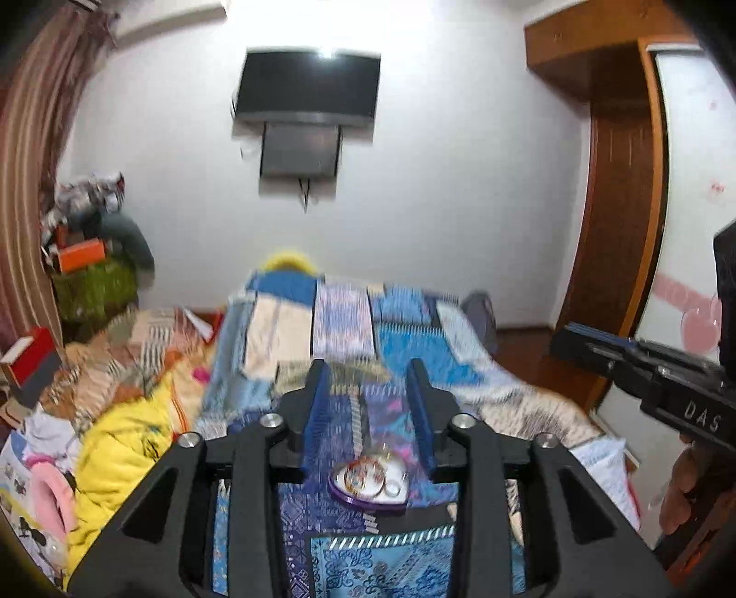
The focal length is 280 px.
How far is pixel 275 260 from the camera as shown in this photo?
1489 mm

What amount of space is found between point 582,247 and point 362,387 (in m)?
2.140

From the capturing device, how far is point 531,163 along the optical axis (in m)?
1.554

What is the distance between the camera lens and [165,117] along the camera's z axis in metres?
1.046

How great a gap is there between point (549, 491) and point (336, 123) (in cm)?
151.2

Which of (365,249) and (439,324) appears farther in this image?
(365,249)

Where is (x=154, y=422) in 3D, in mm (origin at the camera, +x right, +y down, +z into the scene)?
(-399, 234, 372)

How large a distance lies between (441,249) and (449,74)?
1.122 m

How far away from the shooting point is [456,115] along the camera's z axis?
4.482 ft

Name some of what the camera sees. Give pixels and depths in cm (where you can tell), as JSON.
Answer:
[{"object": "wooden door", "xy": [617, 216]}, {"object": "wall TV", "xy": [308, 88], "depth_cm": 112.5}, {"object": "purple-rimmed dish", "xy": [368, 497], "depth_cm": 26.9}, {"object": "patchwork bedspread", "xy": [414, 345], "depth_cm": 77.9}, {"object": "yellow blanket", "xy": [124, 442]}]

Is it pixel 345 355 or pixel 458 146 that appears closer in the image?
pixel 345 355

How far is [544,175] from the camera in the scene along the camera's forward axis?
63.04 inches

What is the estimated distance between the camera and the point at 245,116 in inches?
43.97

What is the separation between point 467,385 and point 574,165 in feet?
6.903

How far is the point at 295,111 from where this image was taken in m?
1.162

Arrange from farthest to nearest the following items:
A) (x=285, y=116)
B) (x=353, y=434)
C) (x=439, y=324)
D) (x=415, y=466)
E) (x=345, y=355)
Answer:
(x=285, y=116), (x=439, y=324), (x=345, y=355), (x=353, y=434), (x=415, y=466)

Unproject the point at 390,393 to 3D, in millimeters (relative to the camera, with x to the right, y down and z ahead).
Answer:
(37, 169, 470)

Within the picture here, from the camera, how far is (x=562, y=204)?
1.712m
